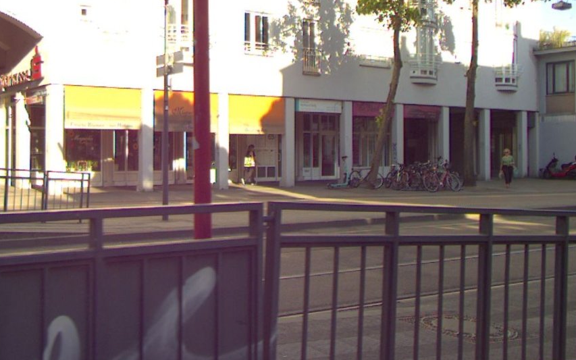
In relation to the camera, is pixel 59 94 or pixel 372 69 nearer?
pixel 59 94

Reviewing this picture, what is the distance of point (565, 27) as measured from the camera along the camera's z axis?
4307 centimetres

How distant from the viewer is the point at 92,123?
69.4 feet

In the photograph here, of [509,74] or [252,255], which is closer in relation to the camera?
[252,255]

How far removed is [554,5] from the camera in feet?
64.8

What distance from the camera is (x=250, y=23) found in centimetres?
2594

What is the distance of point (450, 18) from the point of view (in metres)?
33.9

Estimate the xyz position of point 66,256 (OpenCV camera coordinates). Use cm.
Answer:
(-310, 106, 903)

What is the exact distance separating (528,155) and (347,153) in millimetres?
14152

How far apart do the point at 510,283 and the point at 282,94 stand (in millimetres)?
19307

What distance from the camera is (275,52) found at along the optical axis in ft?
86.8

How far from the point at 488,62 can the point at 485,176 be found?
563cm

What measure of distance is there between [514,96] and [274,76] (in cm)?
1656

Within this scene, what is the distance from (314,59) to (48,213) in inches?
624

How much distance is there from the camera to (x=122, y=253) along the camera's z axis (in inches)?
371

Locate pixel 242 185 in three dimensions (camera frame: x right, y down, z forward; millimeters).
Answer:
(-1778, 200, 25487)

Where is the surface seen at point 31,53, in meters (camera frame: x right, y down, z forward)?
(-8.52, -4.03, 20.93)

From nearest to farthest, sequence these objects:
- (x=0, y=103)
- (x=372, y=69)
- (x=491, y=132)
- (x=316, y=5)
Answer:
(x=0, y=103) < (x=316, y=5) < (x=372, y=69) < (x=491, y=132)

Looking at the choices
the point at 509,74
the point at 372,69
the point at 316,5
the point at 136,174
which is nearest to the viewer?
the point at 136,174

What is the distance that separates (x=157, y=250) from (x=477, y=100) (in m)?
28.6

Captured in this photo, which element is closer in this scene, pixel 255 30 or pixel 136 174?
pixel 136 174

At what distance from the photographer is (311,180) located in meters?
29.2

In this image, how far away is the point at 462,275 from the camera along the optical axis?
8572 mm
